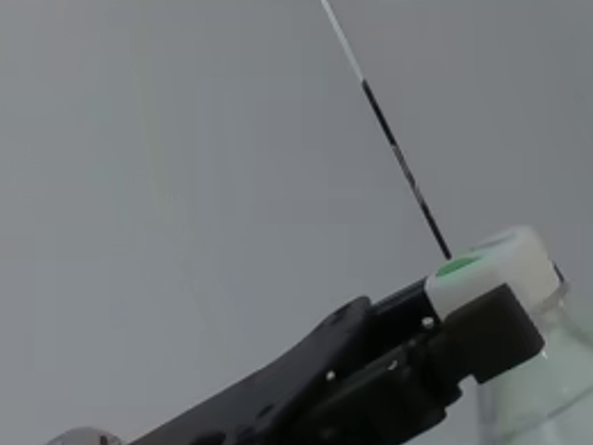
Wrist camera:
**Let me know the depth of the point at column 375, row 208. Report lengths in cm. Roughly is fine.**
99 cm

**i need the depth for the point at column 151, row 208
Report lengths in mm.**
938 mm

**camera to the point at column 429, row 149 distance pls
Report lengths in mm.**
962 mm

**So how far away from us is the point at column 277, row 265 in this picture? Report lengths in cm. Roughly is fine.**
96 cm

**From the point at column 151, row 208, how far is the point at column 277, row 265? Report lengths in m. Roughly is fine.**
0.09 m

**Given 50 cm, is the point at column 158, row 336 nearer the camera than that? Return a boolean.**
false

